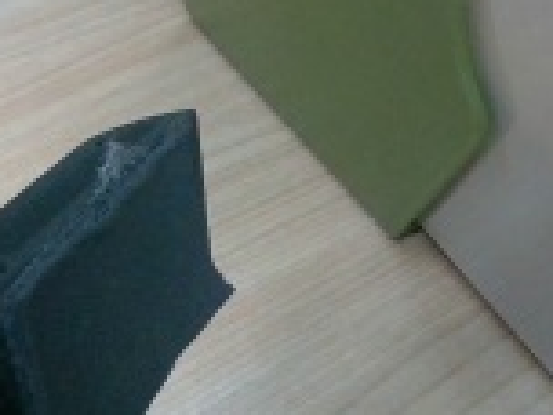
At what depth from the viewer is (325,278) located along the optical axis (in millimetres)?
207

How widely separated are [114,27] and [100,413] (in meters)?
0.215

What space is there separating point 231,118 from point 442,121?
10.4 cm

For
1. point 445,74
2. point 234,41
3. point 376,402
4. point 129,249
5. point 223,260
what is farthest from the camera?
point 234,41

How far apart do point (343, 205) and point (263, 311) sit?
37 mm

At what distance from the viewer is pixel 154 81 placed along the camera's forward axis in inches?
10.22

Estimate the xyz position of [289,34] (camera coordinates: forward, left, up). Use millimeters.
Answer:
(201, -3, 44)

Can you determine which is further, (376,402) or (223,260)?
(223,260)

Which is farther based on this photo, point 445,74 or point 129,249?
point 445,74

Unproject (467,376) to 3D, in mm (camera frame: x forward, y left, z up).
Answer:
(184, -45, -40)

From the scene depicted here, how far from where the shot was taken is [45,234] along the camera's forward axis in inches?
2.99

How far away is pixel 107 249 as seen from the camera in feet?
0.264

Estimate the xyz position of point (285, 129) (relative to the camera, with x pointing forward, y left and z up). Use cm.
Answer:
(24.0, -0.3, 2.3)

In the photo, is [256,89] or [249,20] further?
[256,89]

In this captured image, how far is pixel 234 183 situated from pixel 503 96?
0.108 meters

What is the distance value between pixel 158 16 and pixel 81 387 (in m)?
0.218

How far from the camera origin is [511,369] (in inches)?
7.23

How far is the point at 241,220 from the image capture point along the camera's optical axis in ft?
0.727

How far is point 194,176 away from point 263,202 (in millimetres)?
128

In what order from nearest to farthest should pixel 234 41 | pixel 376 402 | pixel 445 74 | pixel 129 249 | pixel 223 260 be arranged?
1. pixel 129 249
2. pixel 445 74
3. pixel 376 402
4. pixel 223 260
5. pixel 234 41

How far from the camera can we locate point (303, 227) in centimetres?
21.7

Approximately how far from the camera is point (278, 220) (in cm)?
22.0

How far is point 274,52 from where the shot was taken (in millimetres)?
218
